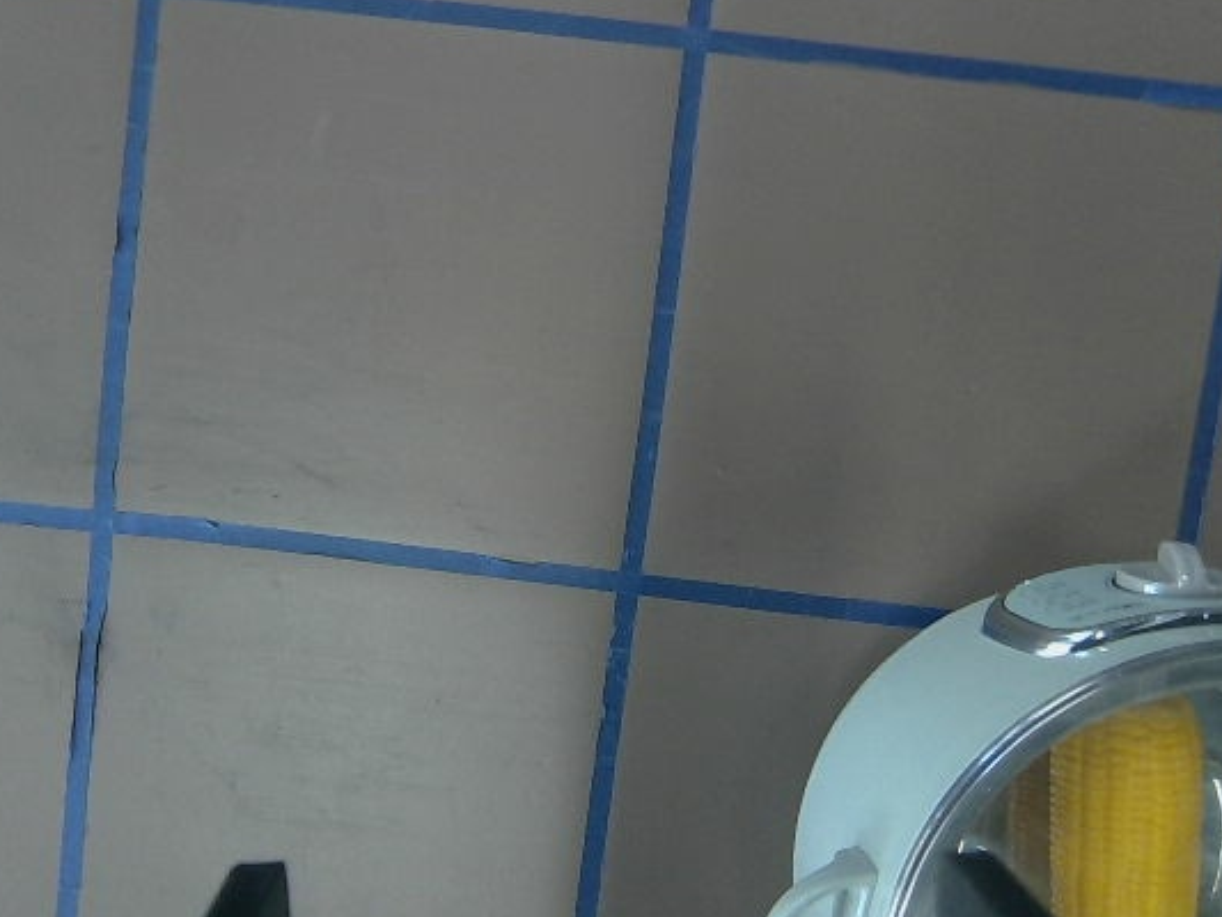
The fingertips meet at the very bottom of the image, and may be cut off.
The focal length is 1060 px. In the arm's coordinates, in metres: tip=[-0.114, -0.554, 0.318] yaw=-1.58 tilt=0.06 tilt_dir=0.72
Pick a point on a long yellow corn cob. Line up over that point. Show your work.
Long yellow corn cob: pixel (1124, 773)
Spot straight below the gripper: (580, 588)
Offset right in the picture ≈ 0.195 m
Offset up in the picture ≈ -0.055 m
Picture right, in the arm's axes = (cos(yaw), sin(yaw)) = (cos(-1.58), sin(-1.58)) = (-0.009, -1.000)
Picture up, in the arm's axes = (-sin(yaw), cos(yaw)) = (1.000, -0.009)
Move = offset right * picture right + offset up * picture up = 0.195 * (-0.009, -1.000) + (-0.055) * (1.000, -0.009) = (-0.057, -0.195) m
Target = tip + move = (-0.114, -0.554) + (-0.057, -0.195) = (-0.171, -0.749) m
Length of the move = sqrt((-0.057)^2 + (-0.195)^2) = 0.203 m
Lined up to begin with (within 0.02 m)? 0.203 >= 0.02, so no
